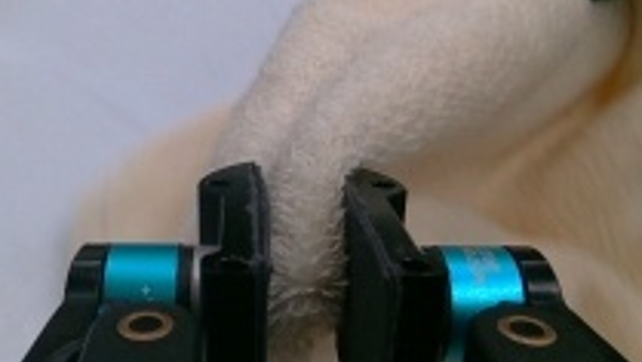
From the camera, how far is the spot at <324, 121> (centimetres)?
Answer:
12.8 cm.
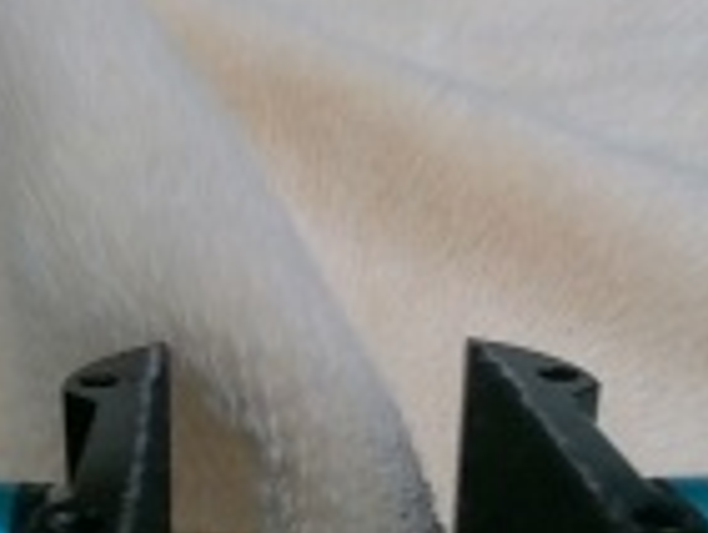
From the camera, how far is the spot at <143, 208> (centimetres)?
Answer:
12.1 cm.
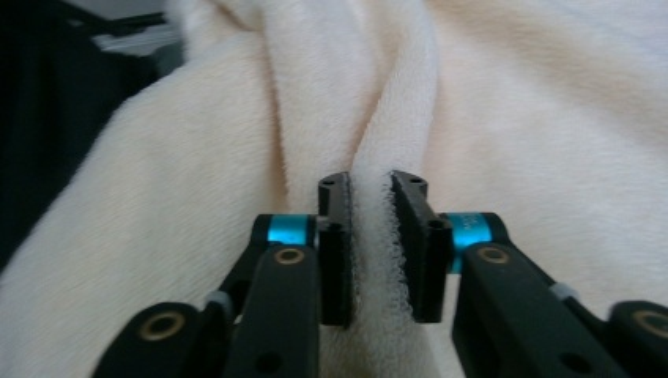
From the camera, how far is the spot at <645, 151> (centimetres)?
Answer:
14.1 cm.
